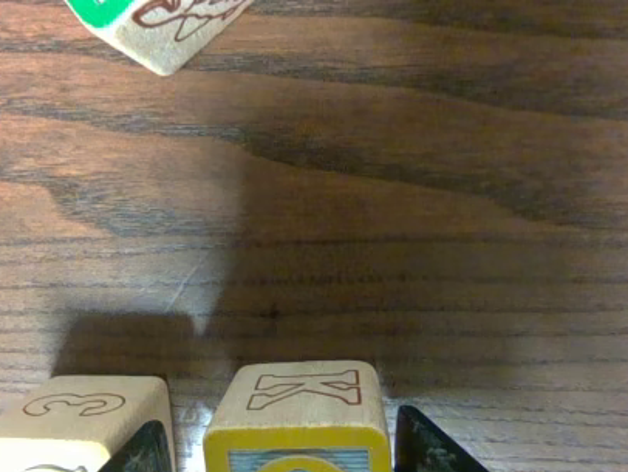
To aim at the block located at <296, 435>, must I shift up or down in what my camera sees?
Up.

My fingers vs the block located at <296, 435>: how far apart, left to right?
Right: 0.5 centimeters.

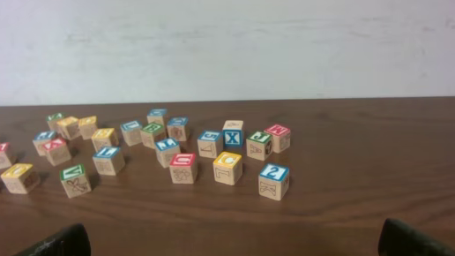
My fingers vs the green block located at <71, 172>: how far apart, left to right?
Left: 21.0 centimeters.

